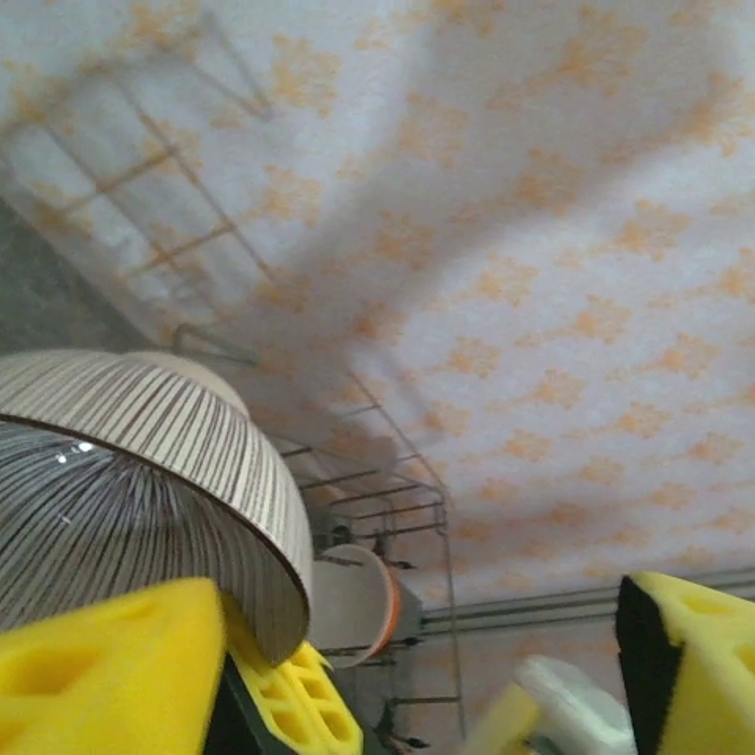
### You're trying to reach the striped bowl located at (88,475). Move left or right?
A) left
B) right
A

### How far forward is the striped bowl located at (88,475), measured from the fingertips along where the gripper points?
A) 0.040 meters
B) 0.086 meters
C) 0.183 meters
B

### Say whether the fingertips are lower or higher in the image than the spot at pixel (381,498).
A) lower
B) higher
A

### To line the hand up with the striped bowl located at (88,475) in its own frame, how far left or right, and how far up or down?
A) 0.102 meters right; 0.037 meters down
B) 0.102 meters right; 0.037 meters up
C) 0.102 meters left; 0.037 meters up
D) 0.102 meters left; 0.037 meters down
D

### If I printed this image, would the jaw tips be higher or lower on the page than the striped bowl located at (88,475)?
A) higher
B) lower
B

